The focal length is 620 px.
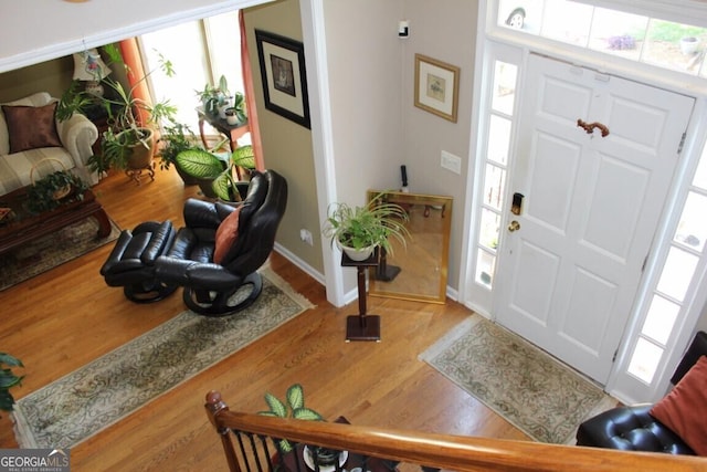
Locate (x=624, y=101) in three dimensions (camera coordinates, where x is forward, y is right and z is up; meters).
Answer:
(3.25, 1.42, 0.71)

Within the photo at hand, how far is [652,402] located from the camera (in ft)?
12.7

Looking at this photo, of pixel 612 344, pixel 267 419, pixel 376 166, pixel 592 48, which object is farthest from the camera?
pixel 376 166

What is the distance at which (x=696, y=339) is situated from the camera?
3312mm

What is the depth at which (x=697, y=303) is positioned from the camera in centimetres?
335

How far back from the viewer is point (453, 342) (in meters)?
4.56

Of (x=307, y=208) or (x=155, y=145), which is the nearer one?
(x=307, y=208)

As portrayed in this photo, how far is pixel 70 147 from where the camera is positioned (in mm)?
6168

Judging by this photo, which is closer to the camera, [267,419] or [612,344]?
[267,419]

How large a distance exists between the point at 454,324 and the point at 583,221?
4.52ft

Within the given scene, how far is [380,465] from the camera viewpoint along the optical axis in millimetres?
3025

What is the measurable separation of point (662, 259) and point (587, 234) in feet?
1.55

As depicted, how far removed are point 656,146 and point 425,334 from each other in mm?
2138

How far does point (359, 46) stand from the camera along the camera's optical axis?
4.11 metres

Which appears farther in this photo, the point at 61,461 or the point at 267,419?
the point at 61,461

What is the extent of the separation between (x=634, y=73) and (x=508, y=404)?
2174 millimetres

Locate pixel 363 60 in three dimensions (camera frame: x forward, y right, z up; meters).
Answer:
(4.18, 0.07, 1.18)

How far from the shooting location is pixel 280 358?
451 cm

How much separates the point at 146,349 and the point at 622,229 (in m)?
3.39

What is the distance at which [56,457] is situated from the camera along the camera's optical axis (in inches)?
142

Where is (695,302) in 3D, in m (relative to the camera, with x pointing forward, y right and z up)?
(3.36, 1.85, -0.36)

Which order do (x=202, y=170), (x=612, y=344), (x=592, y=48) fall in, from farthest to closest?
(x=202, y=170) → (x=612, y=344) → (x=592, y=48)

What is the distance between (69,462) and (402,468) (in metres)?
2.04
